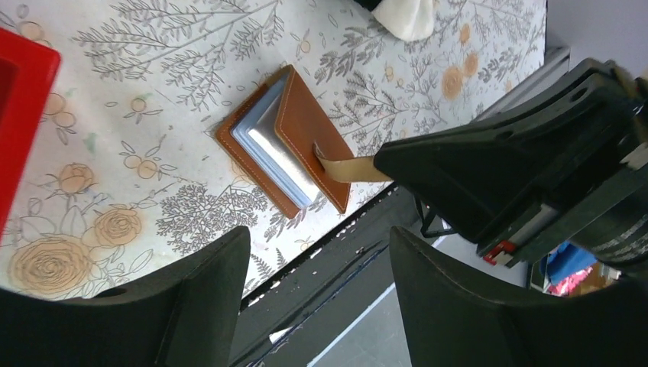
How far does the card holder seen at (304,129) sit from the gripper fingertips, in m? Round it. Tell me briefly. Around 0.11m, I'd say.
